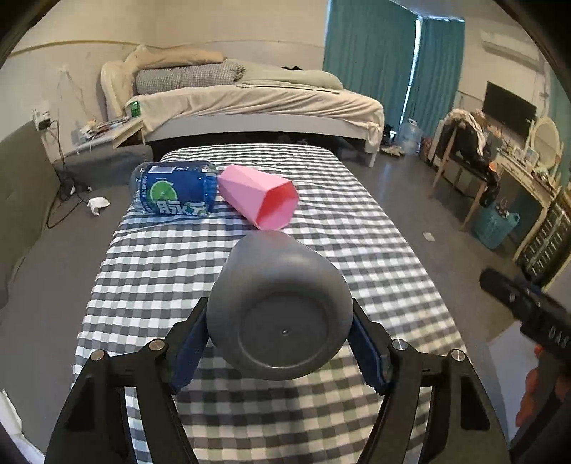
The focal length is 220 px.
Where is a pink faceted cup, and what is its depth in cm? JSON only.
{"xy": [260, 196], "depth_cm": 22.1}
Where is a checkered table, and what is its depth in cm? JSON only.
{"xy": [150, 271], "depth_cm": 20.4}
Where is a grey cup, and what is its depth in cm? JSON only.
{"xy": [278, 306], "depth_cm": 8.6}
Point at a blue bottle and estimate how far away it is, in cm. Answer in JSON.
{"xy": [175, 192], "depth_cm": 23.4}
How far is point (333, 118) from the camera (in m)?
1.396
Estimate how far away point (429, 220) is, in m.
1.249
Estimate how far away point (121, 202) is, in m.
0.630
